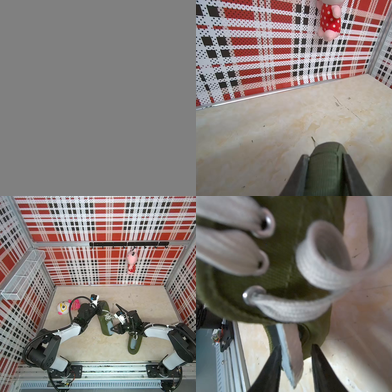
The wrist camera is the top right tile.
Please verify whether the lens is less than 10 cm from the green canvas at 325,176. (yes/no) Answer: Yes
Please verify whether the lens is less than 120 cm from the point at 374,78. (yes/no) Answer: Yes
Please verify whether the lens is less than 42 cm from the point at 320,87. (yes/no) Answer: No
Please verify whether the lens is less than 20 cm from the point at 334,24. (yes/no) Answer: No
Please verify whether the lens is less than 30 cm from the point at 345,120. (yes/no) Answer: No
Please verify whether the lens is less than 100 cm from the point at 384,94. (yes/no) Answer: Yes
